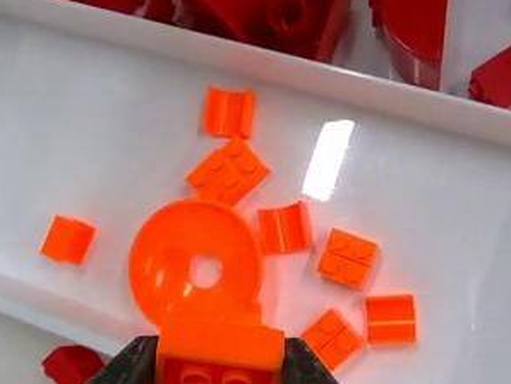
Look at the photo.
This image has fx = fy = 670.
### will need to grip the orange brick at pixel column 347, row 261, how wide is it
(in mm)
16mm.

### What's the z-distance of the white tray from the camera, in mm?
265mm.

